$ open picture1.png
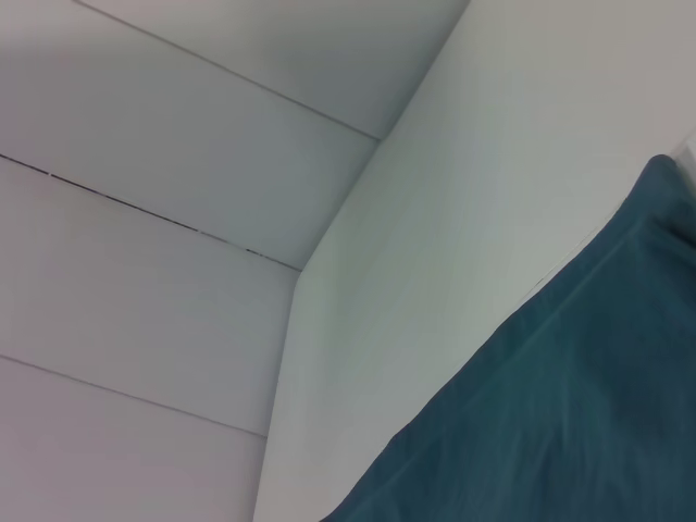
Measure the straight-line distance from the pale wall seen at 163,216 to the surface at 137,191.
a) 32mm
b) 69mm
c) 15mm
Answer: b) 69mm
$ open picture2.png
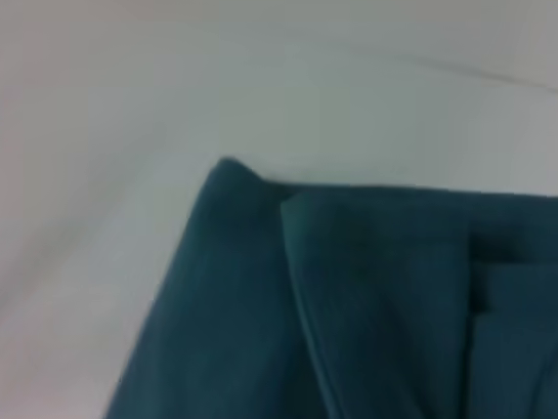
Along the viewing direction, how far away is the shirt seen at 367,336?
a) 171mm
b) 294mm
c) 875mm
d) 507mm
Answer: b) 294mm
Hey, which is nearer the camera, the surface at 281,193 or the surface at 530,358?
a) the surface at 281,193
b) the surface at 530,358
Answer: b) the surface at 530,358
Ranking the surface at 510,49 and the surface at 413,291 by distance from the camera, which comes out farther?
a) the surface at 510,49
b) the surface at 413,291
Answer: a) the surface at 510,49
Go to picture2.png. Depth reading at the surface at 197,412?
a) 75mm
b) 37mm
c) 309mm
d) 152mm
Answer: c) 309mm
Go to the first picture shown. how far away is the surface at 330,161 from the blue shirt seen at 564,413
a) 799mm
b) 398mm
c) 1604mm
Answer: a) 799mm
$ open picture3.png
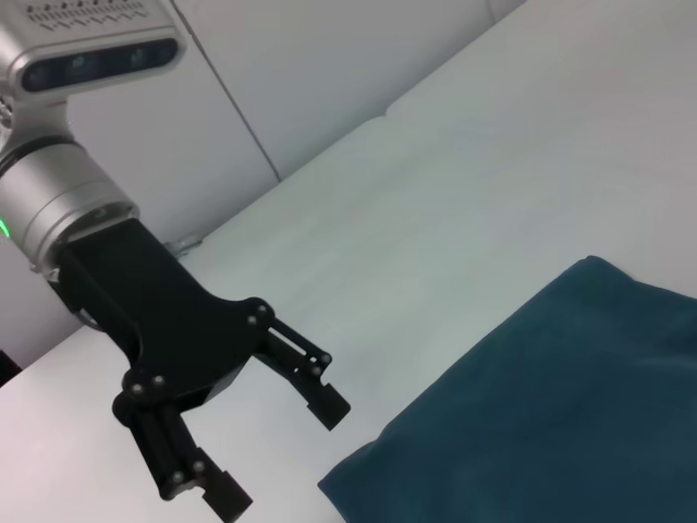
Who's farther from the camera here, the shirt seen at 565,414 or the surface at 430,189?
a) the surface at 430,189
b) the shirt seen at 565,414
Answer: a) the surface at 430,189
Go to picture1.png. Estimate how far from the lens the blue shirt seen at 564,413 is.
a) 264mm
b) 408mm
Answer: b) 408mm
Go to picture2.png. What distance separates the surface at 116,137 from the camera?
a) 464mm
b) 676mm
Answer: a) 464mm
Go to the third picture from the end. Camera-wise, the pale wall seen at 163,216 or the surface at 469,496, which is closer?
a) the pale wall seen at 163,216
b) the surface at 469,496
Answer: b) the surface at 469,496
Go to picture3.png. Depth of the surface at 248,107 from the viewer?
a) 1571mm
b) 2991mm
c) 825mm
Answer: c) 825mm
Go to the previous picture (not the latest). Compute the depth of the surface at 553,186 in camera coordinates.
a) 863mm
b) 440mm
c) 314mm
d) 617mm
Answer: c) 314mm
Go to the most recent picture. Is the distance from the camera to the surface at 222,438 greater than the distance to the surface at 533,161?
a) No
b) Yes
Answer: a) No
